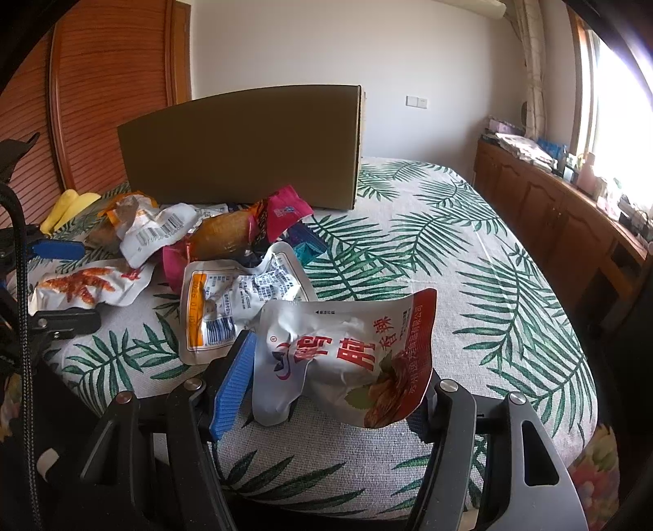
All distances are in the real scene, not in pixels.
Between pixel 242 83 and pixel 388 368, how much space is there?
232.6cm

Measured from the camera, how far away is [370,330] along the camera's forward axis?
10.9cm

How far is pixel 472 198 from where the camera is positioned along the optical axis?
0.298 meters

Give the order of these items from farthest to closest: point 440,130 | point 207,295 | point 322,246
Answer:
point 440,130, point 322,246, point 207,295

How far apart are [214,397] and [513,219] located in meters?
1.769

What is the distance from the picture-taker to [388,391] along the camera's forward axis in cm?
8.3

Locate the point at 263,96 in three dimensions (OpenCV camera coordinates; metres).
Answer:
(-0.050, -0.151, 0.177)

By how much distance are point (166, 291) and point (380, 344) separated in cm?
14.6

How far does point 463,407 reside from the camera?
0.062 meters

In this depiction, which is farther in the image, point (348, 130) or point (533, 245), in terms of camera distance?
point (533, 245)

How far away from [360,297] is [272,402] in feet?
0.274

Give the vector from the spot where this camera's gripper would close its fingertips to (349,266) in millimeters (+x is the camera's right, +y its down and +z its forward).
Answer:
(20, -39, 47)

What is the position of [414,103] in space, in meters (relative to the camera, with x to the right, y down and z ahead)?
(0.747, -1.325, 1.563)

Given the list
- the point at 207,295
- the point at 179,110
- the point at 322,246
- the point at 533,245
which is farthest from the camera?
the point at 533,245

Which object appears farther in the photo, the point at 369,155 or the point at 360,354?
the point at 369,155

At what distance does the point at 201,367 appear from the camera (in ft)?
0.365

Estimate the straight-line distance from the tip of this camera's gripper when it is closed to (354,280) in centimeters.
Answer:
5.2

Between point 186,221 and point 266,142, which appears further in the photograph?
point 266,142

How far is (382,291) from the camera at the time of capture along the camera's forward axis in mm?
157

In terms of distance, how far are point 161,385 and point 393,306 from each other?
122 millimetres

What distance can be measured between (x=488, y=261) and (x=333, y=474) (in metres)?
0.200

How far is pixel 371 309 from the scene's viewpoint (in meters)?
0.118

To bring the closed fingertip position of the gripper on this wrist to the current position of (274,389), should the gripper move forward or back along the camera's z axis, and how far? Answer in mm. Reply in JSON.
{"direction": "back", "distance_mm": 32}

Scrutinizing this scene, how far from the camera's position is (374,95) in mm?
1590

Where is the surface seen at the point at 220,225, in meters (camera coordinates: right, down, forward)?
(-0.066, -0.030, 0.155)

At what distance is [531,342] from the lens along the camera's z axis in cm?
11.6

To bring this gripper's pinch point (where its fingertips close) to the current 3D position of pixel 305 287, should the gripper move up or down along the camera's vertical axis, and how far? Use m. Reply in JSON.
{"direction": "up", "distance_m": 0.027}
